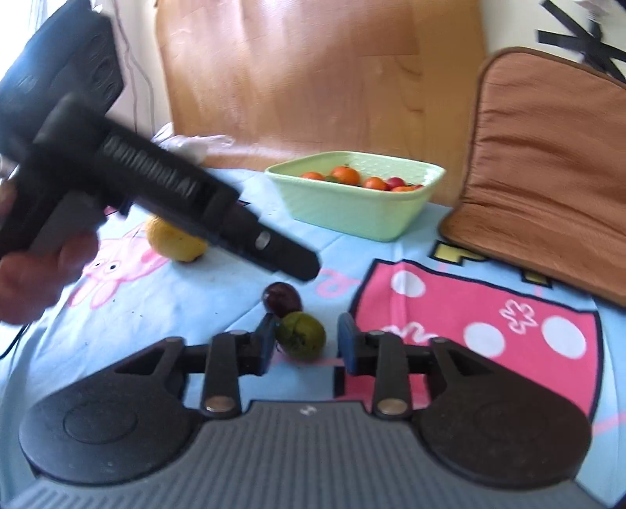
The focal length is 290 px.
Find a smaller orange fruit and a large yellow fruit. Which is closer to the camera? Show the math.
Smaller orange fruit: at (348, 175), depth ~ 36.1 cm
Large yellow fruit: at (175, 244), depth ~ 23.1 cm
Comparison: 23.1 < 36.1
Answer: large yellow fruit
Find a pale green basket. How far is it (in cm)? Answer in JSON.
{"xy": [372, 214], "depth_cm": 24.2}
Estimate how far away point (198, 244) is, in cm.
24.3
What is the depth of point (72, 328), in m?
0.180
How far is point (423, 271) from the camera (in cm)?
21.5
